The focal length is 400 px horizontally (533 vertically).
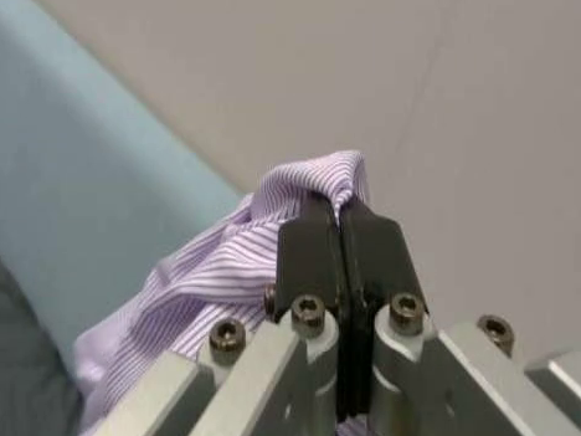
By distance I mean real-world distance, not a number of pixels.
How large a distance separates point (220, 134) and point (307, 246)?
0.548 metres

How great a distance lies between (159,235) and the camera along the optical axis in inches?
24.87

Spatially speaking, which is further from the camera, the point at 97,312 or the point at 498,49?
the point at 97,312

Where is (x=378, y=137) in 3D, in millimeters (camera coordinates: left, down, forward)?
(-111, -77, 512)

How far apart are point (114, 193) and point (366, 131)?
1.407 feet

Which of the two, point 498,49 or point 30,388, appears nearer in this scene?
point 498,49

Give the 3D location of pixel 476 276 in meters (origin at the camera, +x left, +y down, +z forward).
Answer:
(-0.215, 0.050, 0.465)

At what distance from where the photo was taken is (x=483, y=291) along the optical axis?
18.24 inches

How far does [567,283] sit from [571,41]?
0.613ft

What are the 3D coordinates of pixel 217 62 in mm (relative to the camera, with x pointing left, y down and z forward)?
(115, -184, 637)

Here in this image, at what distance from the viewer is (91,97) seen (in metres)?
0.725

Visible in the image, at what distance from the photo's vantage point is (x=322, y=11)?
1.778ft

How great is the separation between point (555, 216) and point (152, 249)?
1.794 feet

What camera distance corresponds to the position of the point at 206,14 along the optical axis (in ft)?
2.124

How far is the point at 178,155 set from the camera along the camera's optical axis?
2.200 feet

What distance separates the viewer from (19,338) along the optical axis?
2.456 feet

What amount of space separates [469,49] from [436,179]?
11.7 centimetres

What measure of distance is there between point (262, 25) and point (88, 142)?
0.352m

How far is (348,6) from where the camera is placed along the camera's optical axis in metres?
0.523

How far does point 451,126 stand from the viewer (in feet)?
1.537

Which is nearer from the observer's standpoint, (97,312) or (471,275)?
(471,275)
